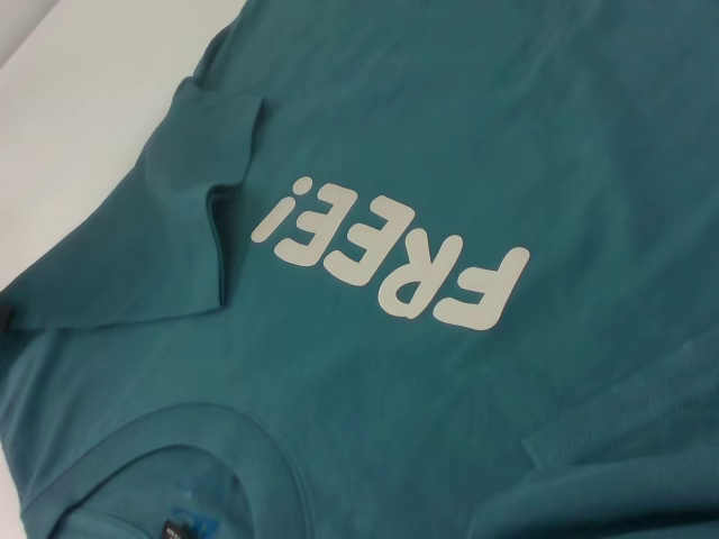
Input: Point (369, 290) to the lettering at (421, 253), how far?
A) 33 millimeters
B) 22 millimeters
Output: A)
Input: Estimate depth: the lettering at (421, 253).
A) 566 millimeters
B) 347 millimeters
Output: B)
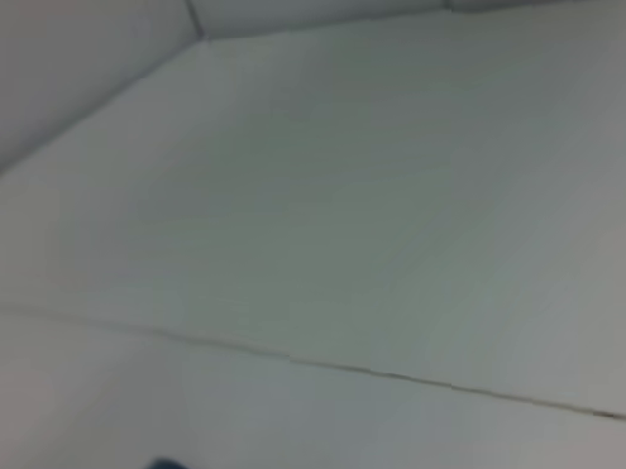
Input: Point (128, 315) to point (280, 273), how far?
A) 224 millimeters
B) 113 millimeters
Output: B)
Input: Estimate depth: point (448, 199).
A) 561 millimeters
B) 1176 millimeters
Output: A)
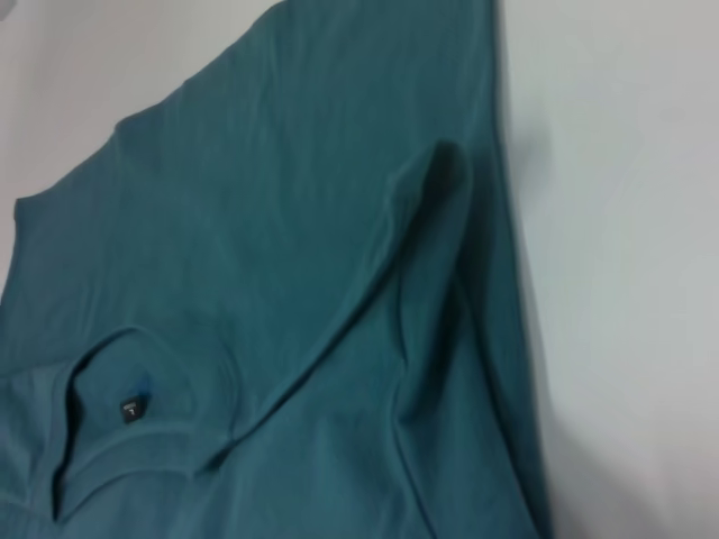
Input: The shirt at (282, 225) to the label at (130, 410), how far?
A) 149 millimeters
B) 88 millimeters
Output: A)
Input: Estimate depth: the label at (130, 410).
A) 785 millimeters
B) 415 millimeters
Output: B)
